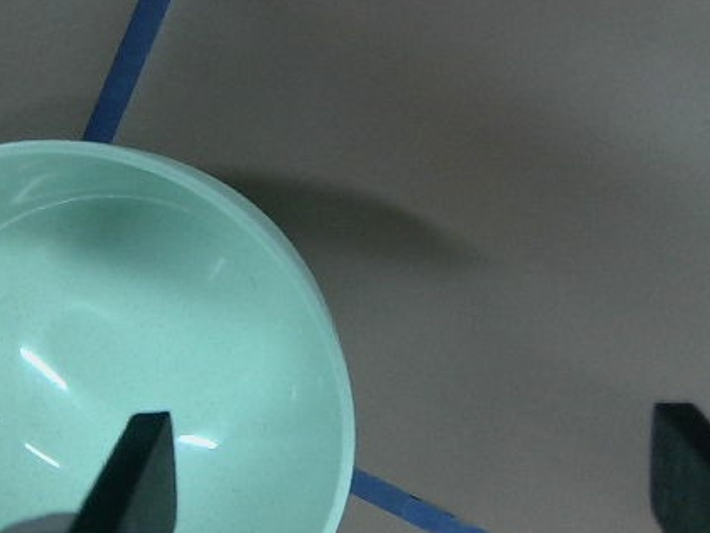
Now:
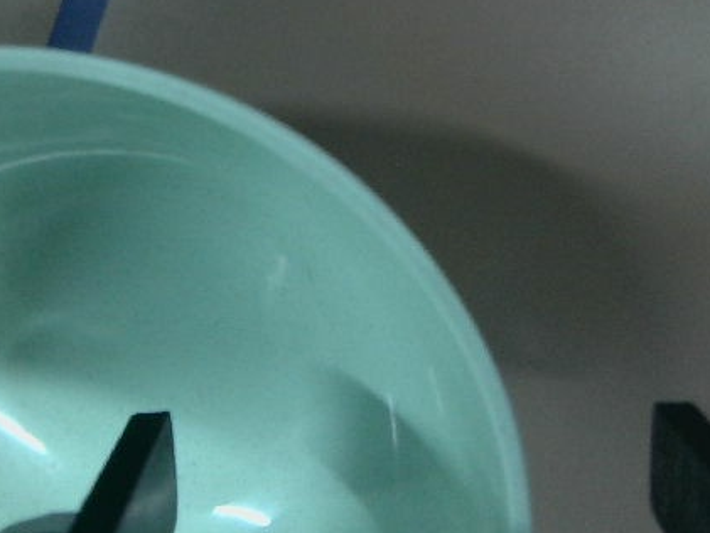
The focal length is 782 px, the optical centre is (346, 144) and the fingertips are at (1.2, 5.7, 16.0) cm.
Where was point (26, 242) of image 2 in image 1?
[65, 252]
